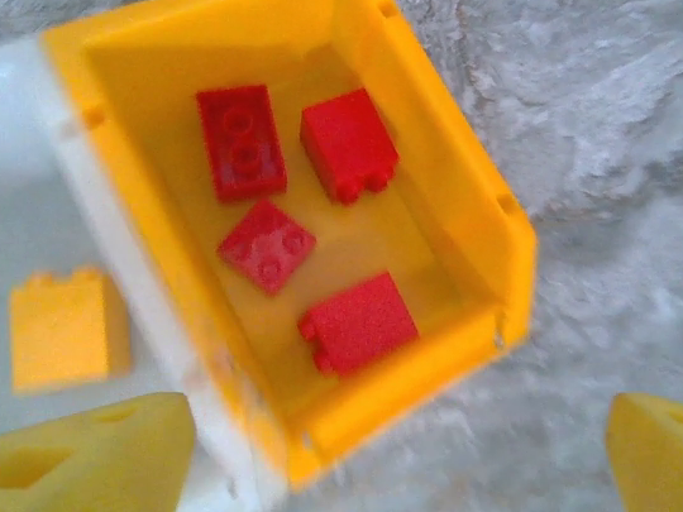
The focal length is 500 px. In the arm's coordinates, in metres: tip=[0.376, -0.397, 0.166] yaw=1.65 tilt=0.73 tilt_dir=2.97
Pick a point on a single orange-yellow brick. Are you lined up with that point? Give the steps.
Single orange-yellow brick: pixel (63, 329)
Where the gripper would land if lowered straight down: (341, 392)
Gap right in the picture ≈ -0.103 m
Gap up in the picture ≈ 0.023 m
Picture right, in the arm's axes = (cos(yaw), sin(yaw)) = (cos(1.65), sin(1.65)) = (-0.079, 0.997)
Picture up, in the arm's axes = (-sin(yaw), cos(yaw)) = (-0.997, -0.079)
Move = gap right × picture right + gap up × picture up = -0.103 × (-0.079, 0.997) + 0.023 × (-0.997, -0.079) = (-0.015, -0.105) m
Target = tip + move = (0.376, -0.397) + (-0.015, -0.105) = (0.361, -0.502) m
Distance to move = √((-0.015)² + (-0.105)²) = 0.106 m
Lined up (within 0.02 m)? 0.106 ≥ 0.02, so no
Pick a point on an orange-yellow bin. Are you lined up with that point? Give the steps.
Orange-yellow bin: pixel (462, 171)
Where the gripper would land if lowered straight down: (341, 392)
Gap right in the picture ≈ 0.042 m
Gap up in the picture ≈ 0.082 m
Picture right, in the arm's axes = (cos(yaw), sin(yaw)) = (cos(1.65), sin(1.65)) = (-0.079, 0.997)
Picture up, in the arm's axes = (-sin(yaw), cos(yaw)) = (-0.997, -0.079)
Move = gap right × picture right + gap up × picture up = 0.042 × (-0.079, 0.997) + 0.082 × (-0.997, -0.079) = (-0.085, 0.035) m
Target = tip + move = (0.376, -0.397) + (-0.085, 0.035) = (0.291, -0.362) m
Distance to move = √((-0.085)² + 0.035²) = 0.092 m
Lined up (within 0.02 m)? 0.092 ≥ 0.02, so no
